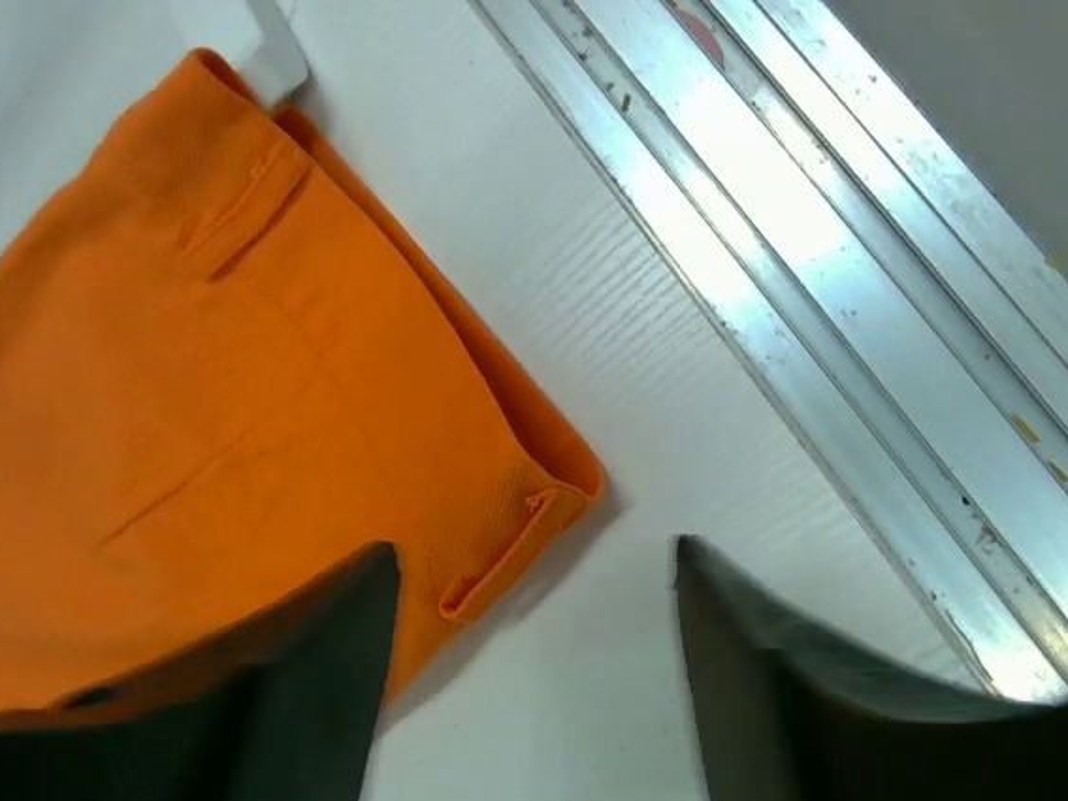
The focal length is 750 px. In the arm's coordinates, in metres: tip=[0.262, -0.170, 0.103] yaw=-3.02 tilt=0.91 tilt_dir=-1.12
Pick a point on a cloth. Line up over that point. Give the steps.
Cloth: at (226, 385)
Going straight down, the gripper lands at: (656, 512)
Offset right in the image ≈ -0.142 m
Offset up in the image ≈ 0.044 m
Image right, in the arm's axes = (cos(yaw), sin(yaw)) = (cos(-3.02), sin(-3.02)) = (-0.993, -0.121)
Image up, in the arm's axes = (-sin(yaw), cos(yaw)) = (0.121, -0.993)
Move = offset right · image right + offset up · image up = -0.142 · (-0.993, -0.121) + 0.044 · (0.121, -0.993) = (0.146, -0.027) m
Target = tip + move = (0.262, -0.170) + (0.146, -0.027) = (0.408, -0.197) m
Distance to move = √(0.146² + (-0.027)²) = 0.148 m
Lined up already (within 0.02 m)? 0.148 ≥ 0.02, so no
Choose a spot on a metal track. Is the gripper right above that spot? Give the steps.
Metal track: at (970, 409)
Going straight down, the gripper lands at: (656, 512)
Offset right in the image ≈ 0.086 m
Offset up in the image ≈ 0.029 m
Image right, in the arm's axes = (cos(yaw), sin(yaw)) = (cos(-3.02), sin(-3.02)) = (-0.993, -0.121)
Image up, in the arm's axes = (-sin(yaw), cos(yaw)) = (0.121, -0.993)
Move = offset right · image right + offset up · image up = 0.086 · (-0.993, -0.121) + 0.029 · (0.121, -0.993) = (-0.082, -0.039) m
Target = tip + move = (0.262, -0.170) + (-0.082, -0.039) = (0.180, -0.209) m
Distance to move = √((-0.082)² + (-0.039)²) = 0.091 m
Lined up (within 0.02 m)? 0.091 ≥ 0.02, so no
